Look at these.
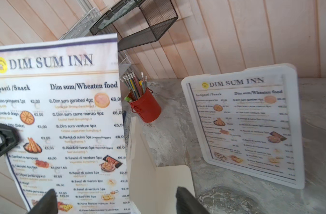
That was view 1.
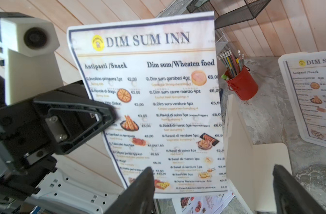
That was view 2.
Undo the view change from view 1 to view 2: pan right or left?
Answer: right
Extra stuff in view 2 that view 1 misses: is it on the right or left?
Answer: left
